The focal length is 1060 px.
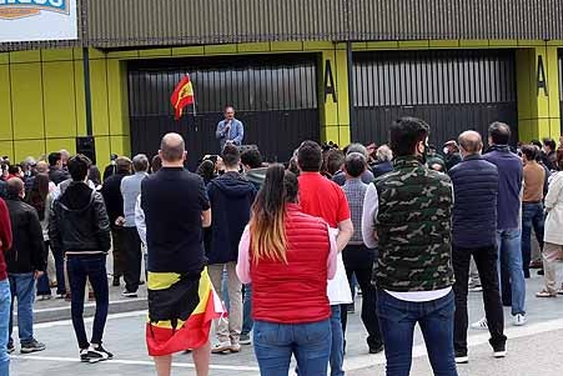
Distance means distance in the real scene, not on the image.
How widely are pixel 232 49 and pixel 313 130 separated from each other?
315cm

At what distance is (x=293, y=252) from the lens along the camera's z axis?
6.44 meters

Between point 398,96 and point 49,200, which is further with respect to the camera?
point 398,96

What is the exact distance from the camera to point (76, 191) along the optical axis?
10889mm

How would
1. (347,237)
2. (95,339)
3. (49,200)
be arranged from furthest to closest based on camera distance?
(49,200) → (95,339) → (347,237)

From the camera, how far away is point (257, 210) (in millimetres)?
6523

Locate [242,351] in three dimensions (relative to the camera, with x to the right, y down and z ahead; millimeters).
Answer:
(-397, 1690, 11026)

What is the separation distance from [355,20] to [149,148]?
6788 mm

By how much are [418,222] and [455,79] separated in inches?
968

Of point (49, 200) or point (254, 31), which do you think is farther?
point (254, 31)

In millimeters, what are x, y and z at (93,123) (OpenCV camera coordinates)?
(-4997, -1726, 28589)

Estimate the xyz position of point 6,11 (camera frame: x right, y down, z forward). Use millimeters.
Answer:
(-6566, -4219, 25895)

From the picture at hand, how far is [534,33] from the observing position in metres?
28.5

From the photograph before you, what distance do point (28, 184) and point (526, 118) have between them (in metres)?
18.7

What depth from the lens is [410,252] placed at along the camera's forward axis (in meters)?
6.65

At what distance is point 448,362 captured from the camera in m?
6.64

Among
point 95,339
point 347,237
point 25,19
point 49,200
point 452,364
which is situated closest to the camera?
point 452,364

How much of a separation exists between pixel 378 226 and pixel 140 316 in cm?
790

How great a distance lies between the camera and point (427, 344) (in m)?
6.75

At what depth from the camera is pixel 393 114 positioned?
1175 inches

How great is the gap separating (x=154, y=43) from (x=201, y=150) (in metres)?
3.43

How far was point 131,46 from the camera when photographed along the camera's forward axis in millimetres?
27283

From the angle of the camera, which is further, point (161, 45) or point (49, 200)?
point (161, 45)
